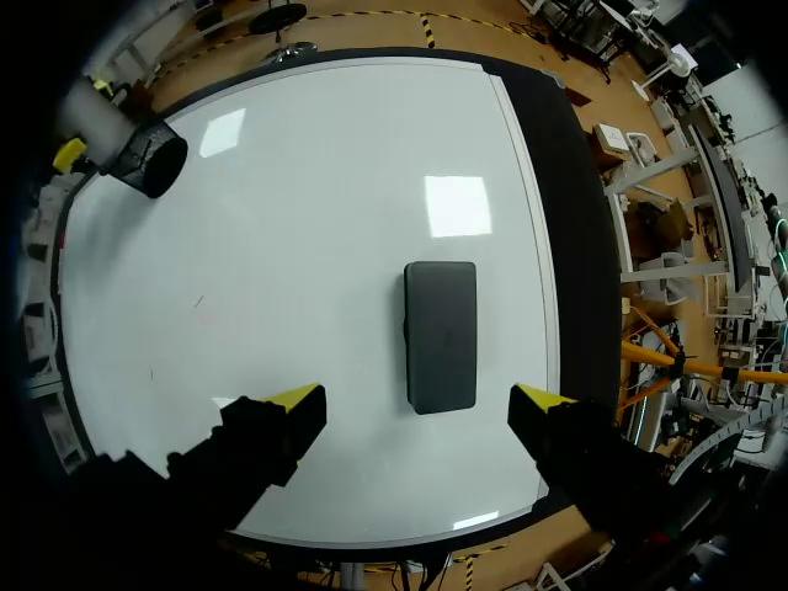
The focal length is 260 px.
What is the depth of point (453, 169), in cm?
21.9
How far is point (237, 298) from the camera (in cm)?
19.1
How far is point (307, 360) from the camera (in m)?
0.20
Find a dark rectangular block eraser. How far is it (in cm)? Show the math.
Location: (438, 288)
Opposite edges: (440, 262), (440, 411)
Span in the image = 411 - 262 = 149 px
Physical span ≈ 10.7 cm
Depth = focal length · physical span / span in the image = 260 · 10.7 / 149 = 18.7 cm
